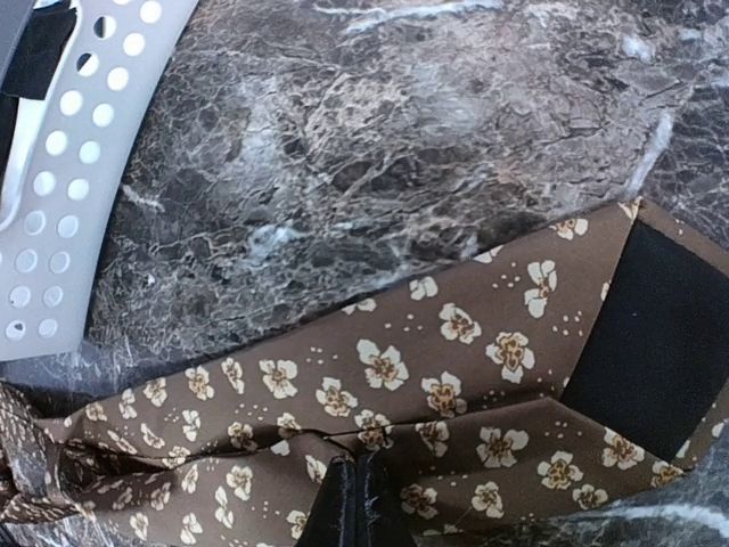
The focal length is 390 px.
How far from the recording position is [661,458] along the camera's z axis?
0.065 meters

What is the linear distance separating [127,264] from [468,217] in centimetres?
12.8

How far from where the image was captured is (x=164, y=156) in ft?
0.432

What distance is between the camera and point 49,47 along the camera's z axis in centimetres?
18.3

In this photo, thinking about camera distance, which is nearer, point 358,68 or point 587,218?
point 587,218

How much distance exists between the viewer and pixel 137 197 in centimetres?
13.7

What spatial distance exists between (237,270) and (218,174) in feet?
0.109

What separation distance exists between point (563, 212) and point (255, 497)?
0.119 m

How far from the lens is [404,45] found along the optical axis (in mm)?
97

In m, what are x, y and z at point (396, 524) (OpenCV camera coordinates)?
(0.008, 0.047, 0.063)

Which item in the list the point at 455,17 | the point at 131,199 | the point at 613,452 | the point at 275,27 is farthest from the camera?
the point at 131,199

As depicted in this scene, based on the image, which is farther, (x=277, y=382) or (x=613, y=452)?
(x=277, y=382)

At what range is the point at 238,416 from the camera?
111mm

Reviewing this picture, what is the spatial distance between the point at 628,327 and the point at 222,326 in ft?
0.367

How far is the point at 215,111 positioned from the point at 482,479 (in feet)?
0.455

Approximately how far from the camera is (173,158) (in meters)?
0.130

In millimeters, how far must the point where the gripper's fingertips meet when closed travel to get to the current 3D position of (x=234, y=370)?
46

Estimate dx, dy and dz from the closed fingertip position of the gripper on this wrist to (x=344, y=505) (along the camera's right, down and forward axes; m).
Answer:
(-0.002, -0.005, -0.024)

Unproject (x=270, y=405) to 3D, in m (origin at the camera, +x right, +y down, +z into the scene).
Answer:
(-0.024, 0.037, 0.106)

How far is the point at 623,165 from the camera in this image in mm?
75

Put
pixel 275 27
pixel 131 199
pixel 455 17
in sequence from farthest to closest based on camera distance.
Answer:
pixel 131 199, pixel 275 27, pixel 455 17

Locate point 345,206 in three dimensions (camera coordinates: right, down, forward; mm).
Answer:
(-2, -18, 102)

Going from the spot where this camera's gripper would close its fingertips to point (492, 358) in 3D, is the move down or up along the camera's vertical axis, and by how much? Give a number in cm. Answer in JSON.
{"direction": "up", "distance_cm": 3.3}

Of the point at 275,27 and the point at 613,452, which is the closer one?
the point at 613,452

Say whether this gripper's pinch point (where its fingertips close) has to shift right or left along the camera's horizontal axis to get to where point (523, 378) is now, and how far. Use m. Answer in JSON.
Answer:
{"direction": "right", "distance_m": 0.038}

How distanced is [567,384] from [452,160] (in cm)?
6.0

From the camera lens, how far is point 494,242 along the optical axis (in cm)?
8.7
